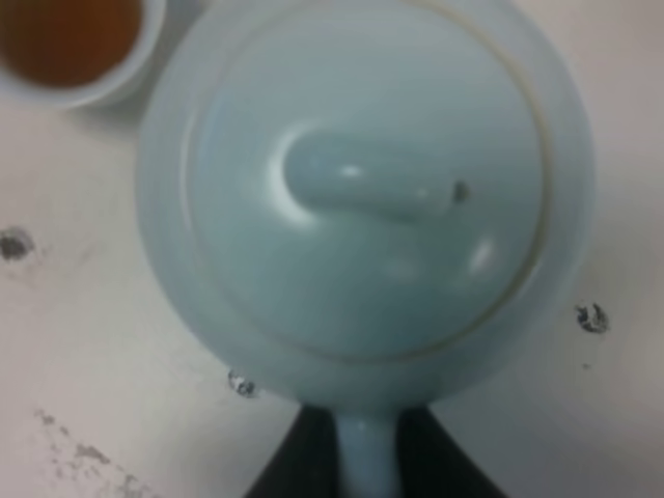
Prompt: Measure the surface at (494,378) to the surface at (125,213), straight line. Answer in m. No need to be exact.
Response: 0.12 m

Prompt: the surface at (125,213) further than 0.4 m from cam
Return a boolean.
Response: false

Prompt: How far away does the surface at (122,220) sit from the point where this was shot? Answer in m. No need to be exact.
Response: 0.19 m

